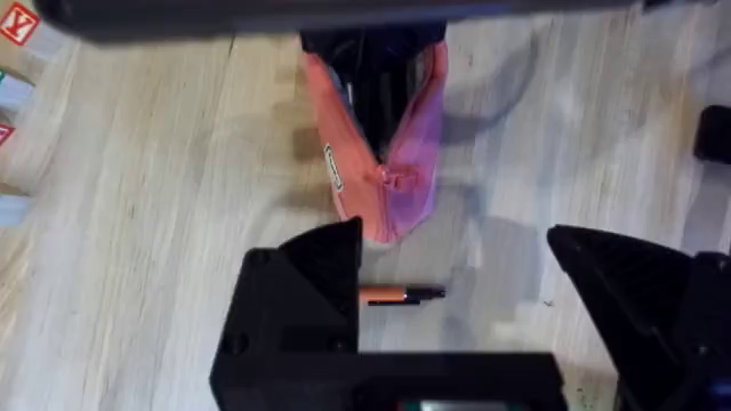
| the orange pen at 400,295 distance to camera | 35 centimeters. |
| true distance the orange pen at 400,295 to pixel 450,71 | 20 centimeters. |
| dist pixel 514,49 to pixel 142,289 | 39 centimeters. |
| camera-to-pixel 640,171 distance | 35 centimeters. |
